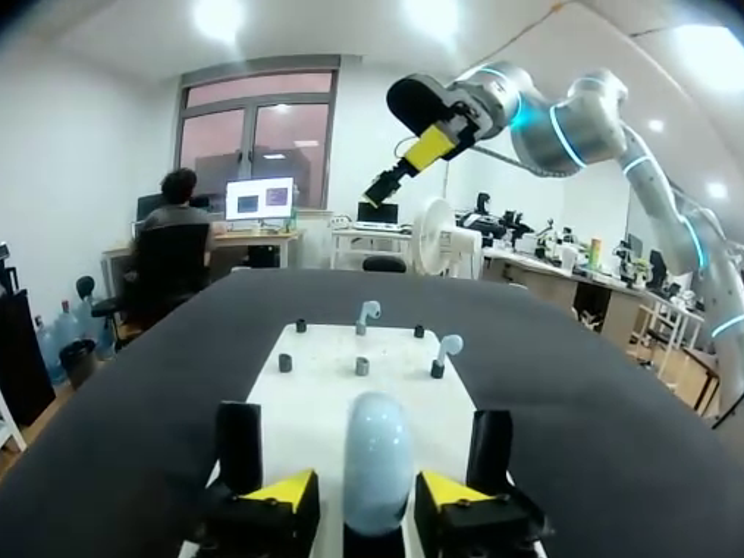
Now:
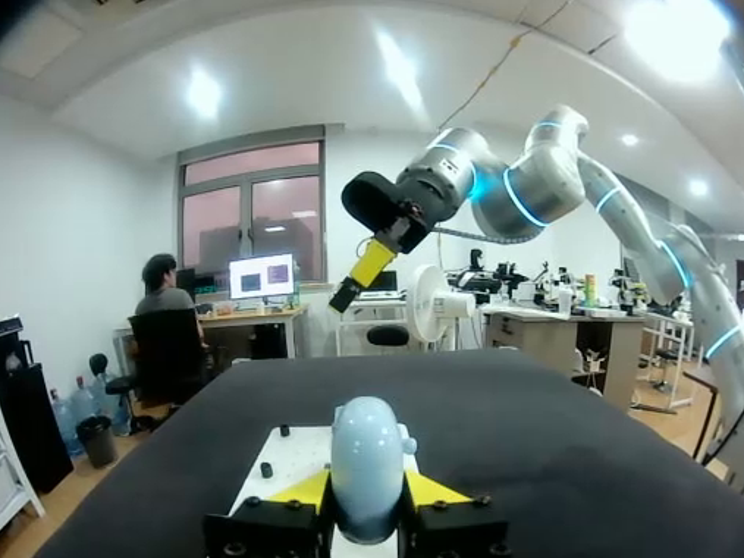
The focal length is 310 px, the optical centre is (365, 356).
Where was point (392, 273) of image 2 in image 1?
[393, 207]
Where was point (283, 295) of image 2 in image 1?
[280, 219]
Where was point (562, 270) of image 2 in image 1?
[567, 231]
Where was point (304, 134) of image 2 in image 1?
[317, 62]
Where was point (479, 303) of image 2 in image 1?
[483, 244]
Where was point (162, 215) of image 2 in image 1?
[160, 136]
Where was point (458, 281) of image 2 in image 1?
[463, 221]
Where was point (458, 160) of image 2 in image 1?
[507, 86]
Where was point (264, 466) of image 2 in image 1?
[283, 358]
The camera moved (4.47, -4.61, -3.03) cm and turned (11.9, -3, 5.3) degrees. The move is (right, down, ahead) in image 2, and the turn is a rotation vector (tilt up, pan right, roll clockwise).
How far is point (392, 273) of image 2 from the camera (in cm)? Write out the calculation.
Match in image 1: (393, 207)
Lens distortion: too large to triangulate
Depth ≈ 252.7 cm
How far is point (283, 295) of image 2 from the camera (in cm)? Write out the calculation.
Match in image 1: (280, 219)
Lens distortion: too large to triangulate
Depth ≈ 241.3 cm
